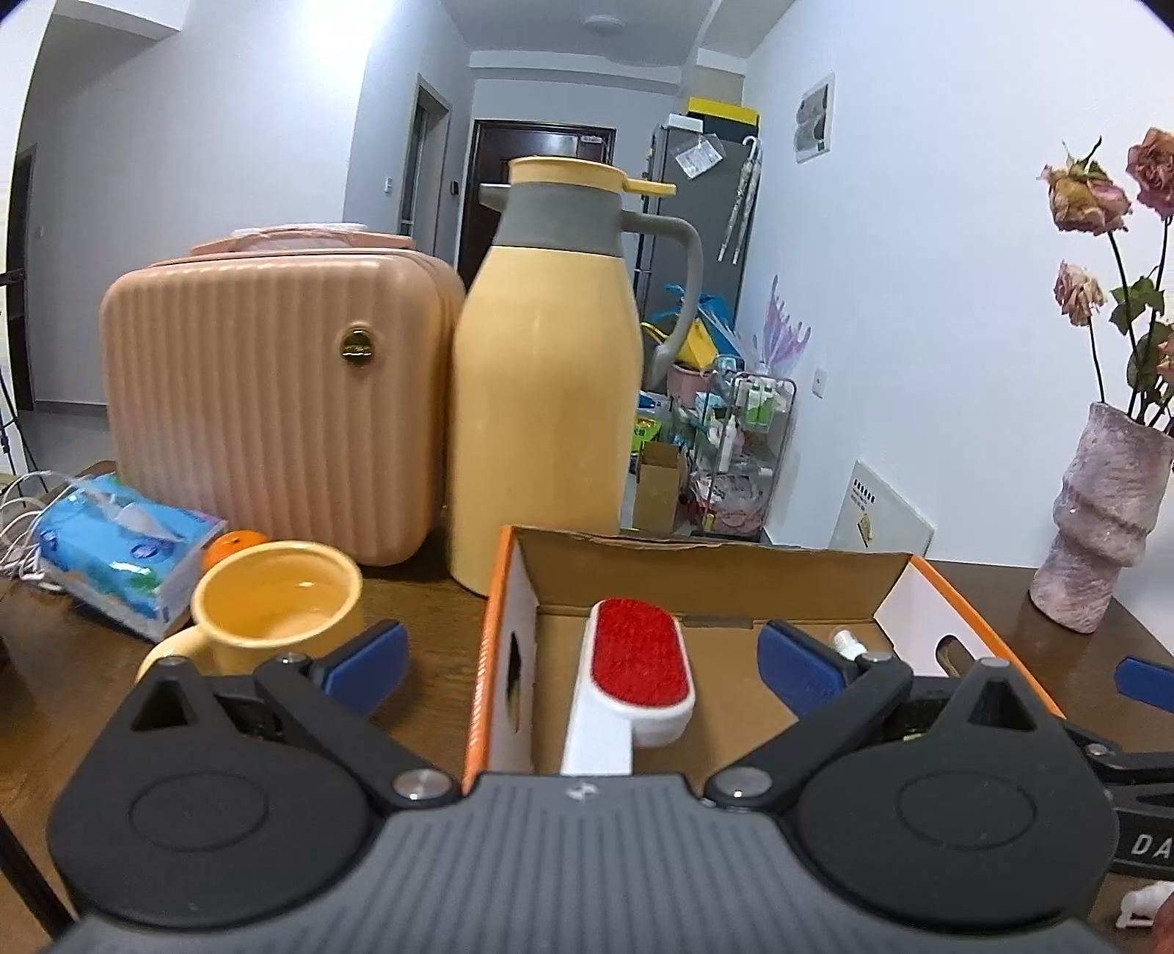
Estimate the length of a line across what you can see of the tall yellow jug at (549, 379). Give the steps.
Physical size ~ 13.1 cm
Endpoints: (454, 362), (638, 396)
Apparent size = sqrt((638 - 454)**2 + (396 - 362)**2) = 187 px
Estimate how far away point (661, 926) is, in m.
0.038
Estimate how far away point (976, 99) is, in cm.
76.7
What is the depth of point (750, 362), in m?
2.449
